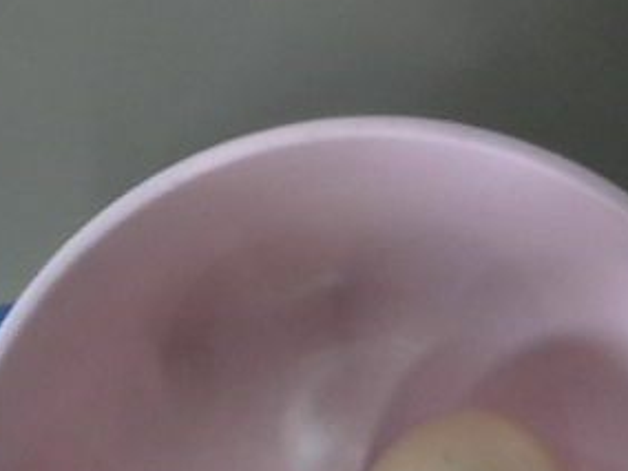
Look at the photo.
### Give me the depth of the bowl near column 244, row 277. Roughly is fine. Use a full sentence.
The photo places the bowl near column 244, row 277 at a depth of 8 in.

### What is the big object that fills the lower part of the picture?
A pink bowl

### I wonder if the surface at column 93, row 346 is further away from the camera than the surface at column 107, row 43.
Nope

### What's the depth of the surface at column 211, row 235 in this frame? Roughly is fine. Use a full sentence.
The distance between the camera and the surface at column 211, row 235 comes out to 7 in.

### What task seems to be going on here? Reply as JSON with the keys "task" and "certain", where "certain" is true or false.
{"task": "picking up a tan, rounded object from a bowl or placing it in one", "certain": false}

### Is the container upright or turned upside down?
Upright

### Which one is farther, camera-wise: the surface at column 388, row 363 or the surface at column 297, row 135? Use a full sentence.
Between the surface at column 388, row 363 and the surface at column 297, row 135, the one lying at greater depth is the surface at column 388, row 363.

